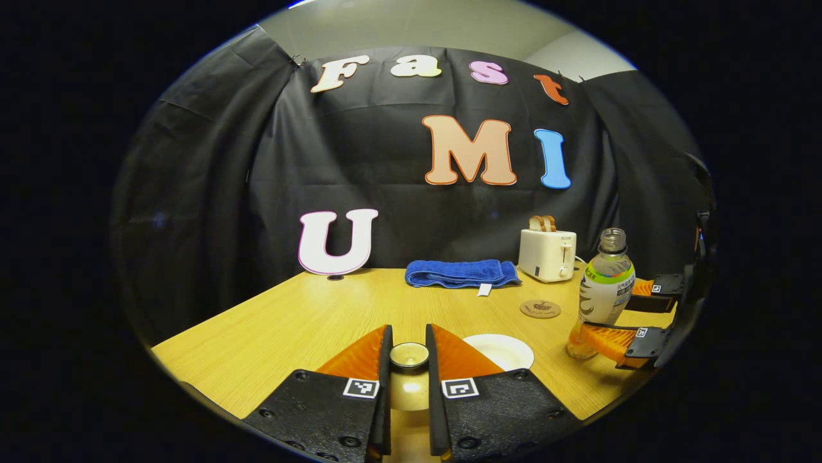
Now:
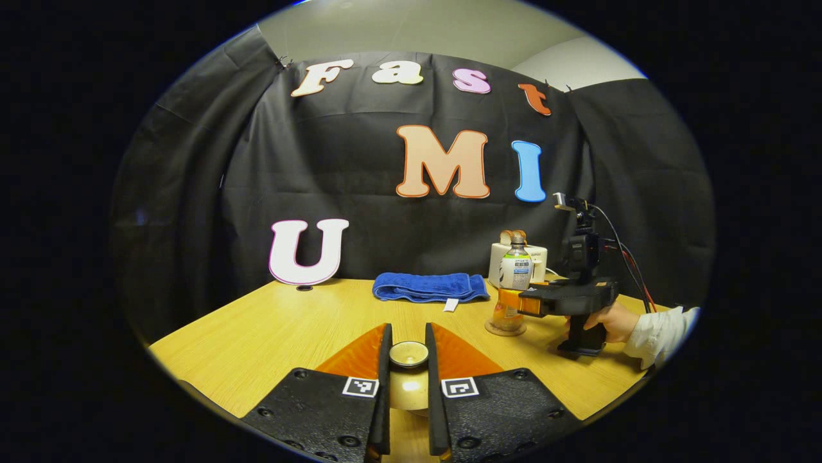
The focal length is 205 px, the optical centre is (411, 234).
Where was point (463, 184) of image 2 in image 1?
[491, 172]
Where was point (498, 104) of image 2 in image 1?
[516, 94]
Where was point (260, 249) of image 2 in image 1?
[289, 240]
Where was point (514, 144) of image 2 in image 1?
[536, 132]
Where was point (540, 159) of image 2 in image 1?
[563, 146]
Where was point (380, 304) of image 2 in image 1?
[413, 291]
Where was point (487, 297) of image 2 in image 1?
[518, 282]
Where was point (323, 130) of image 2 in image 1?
[348, 123]
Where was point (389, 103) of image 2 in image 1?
[411, 95]
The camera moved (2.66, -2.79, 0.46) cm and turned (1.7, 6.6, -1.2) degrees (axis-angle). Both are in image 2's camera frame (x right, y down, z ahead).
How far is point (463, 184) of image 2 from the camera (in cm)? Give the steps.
Match in image 1: (491, 172)
Lens distortion: too large to triangulate
Depth by eye ≈ 75.3 cm
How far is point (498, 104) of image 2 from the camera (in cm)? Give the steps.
Match in image 1: (516, 94)
Lens distortion: too large to triangulate
Depth by eye ≈ 73.2 cm
